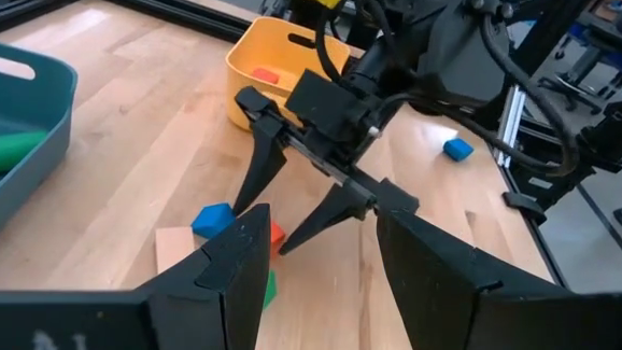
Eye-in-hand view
Input: Camera view: the blue block at (214, 219) left or right of the gripper?
Output: Left
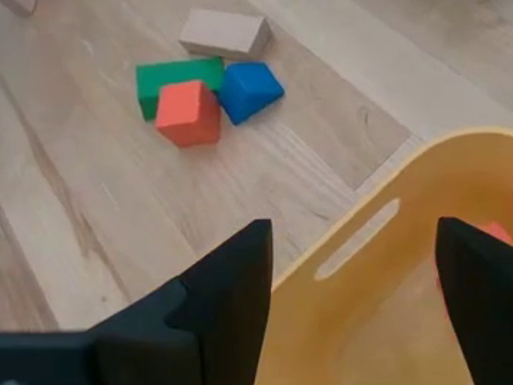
Input: Camera view: the blue block at (250, 91) left or right of the gripper?
Output: Left
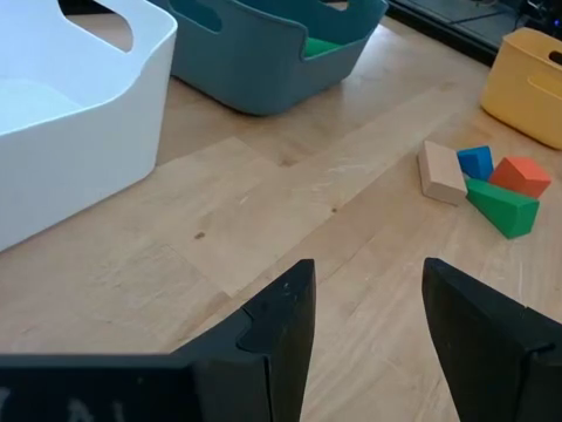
Input: Camera view: the red-orange block at (519, 175) left or right of the gripper?
Output: Right
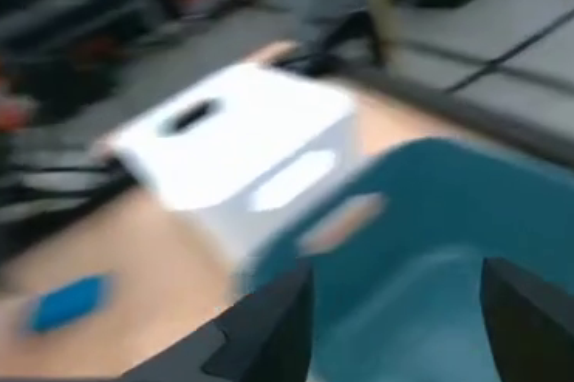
Input: Camera view: the blue block at (68, 303) left or right of the gripper?
Output: Left
